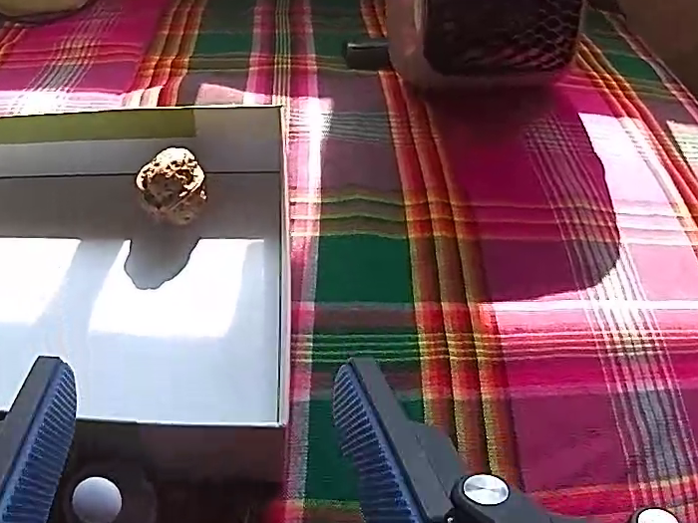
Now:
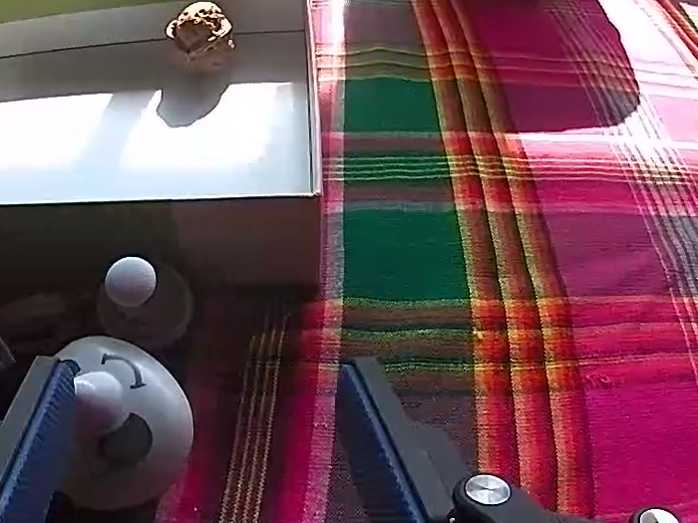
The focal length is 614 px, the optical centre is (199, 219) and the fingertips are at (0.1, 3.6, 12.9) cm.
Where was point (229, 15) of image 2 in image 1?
[203, 160]
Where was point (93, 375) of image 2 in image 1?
out of view
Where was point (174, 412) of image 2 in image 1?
out of view
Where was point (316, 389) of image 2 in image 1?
out of view
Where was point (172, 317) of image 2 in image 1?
out of view
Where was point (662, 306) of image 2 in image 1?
[618, 495]
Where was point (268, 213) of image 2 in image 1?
[232, 435]
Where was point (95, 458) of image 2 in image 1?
out of view
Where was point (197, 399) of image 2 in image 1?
out of view
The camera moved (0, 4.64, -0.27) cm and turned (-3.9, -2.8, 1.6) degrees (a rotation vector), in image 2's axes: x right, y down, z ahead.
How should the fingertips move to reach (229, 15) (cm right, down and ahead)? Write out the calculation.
Same point in image 1: (203, 160)
Lens distortion: too large to triangulate
Depth by eye ≈ 26.9 cm
Right of the camera ≈ 1.4 cm
Down from the camera ≈ -9.3 cm
From the fingertips = (right, down, depth) - fingertips = (1.4, -9.3, 26.9) - (0.1, 3.6, 12.9) = (1.3, -12.9, 14.0) cm
Would closing now pinch that exact spot? no
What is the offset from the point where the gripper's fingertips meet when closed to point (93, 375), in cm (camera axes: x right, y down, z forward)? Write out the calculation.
Same point in image 1: out of view, so can't triangulate
Depth by eye ≈ 13.7 cm
Right of the camera = (x - centre x) · depth / focal length = (93 - 199) · 13.7 / 614 = -2.4 cm
Down from the camera = (y - centre y) · depth / focal length = (375 - 219) · 13.7 / 614 = 3.5 cm
From the fingertips = (right, down, depth) - fingertips = (-2.4, 3.5, 13.7) - (0.1, 3.6, 12.9) = (-2.5, -0.1, 0.8) cm
Would closing now pinch that exact spot? maybe
